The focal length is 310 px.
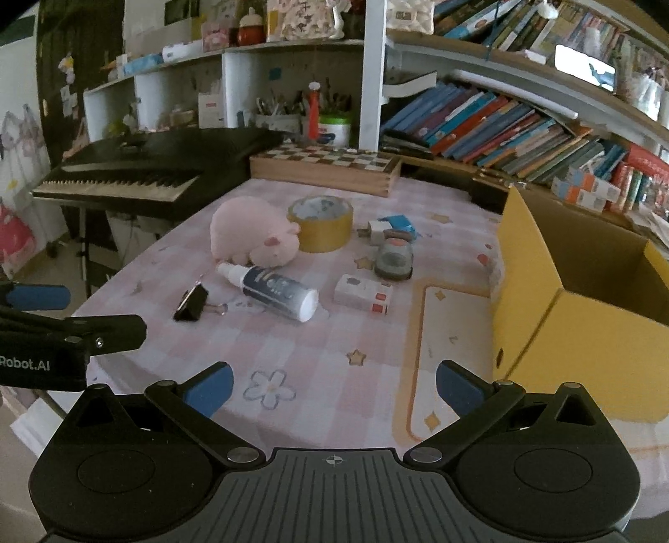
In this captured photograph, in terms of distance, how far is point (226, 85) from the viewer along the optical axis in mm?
678

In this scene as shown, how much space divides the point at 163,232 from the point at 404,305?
3.490ft

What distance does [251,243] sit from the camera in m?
0.323

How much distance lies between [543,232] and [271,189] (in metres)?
0.454

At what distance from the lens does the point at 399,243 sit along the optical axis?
0.334m

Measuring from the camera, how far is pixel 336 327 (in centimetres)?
28.6

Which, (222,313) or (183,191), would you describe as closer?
(222,313)

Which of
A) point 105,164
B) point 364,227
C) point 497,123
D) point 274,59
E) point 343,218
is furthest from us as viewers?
point 274,59

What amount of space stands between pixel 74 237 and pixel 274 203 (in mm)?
2272

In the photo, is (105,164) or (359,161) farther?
(105,164)

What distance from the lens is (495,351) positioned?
0.844 ft

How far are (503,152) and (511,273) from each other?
510 millimetres

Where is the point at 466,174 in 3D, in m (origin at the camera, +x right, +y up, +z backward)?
(0.285, 0.249, -0.608)

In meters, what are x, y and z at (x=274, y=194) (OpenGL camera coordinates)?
(-0.108, 0.167, -0.526)

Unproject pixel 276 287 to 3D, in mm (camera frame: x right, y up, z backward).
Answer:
(-54, 1, -280)

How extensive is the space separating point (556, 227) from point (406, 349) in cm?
24.9

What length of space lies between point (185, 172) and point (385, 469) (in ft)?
2.232

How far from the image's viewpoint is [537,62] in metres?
0.404

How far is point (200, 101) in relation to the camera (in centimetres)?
76.0

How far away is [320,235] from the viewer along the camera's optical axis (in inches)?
14.60

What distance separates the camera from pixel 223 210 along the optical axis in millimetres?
330

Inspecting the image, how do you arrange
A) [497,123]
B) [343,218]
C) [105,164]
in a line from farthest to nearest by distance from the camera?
1. [105,164]
2. [497,123]
3. [343,218]

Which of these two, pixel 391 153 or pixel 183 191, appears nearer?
pixel 183 191
